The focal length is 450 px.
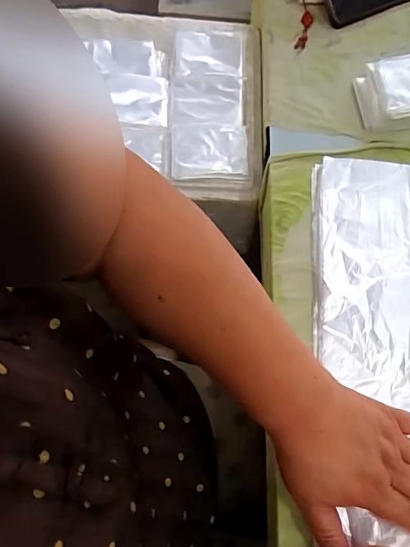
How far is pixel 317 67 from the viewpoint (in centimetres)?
54.8

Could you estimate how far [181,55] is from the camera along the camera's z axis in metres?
0.606

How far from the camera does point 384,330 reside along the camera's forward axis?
40.0cm

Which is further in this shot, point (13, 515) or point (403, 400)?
point (403, 400)

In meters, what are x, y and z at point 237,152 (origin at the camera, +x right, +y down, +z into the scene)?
(0.040, -0.132, 0.546)

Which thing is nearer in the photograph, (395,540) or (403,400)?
(395,540)

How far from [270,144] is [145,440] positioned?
1.097 ft

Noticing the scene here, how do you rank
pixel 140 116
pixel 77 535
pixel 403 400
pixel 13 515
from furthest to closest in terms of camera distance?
pixel 140 116 > pixel 403 400 > pixel 77 535 > pixel 13 515

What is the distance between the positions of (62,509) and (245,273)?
19.5 centimetres

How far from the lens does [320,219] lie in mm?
456

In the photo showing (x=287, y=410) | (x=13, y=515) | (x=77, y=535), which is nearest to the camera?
(x=13, y=515)

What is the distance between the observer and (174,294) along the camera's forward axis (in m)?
0.319

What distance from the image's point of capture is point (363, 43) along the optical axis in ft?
1.844

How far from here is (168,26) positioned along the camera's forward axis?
0.656m

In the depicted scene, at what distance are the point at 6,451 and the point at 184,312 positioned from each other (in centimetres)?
14.6

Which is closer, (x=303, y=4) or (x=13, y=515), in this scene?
(x=13, y=515)

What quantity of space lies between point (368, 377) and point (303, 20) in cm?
42.8

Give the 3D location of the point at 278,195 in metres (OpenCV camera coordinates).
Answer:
(0.077, -0.075, 0.478)

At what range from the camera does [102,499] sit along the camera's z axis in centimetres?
27.3

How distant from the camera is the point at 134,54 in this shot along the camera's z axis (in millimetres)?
637

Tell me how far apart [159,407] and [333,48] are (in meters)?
0.452

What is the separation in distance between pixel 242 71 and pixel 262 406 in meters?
0.438

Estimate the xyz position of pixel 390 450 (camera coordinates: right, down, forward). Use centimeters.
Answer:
(14.6, 13.9, 32.4)
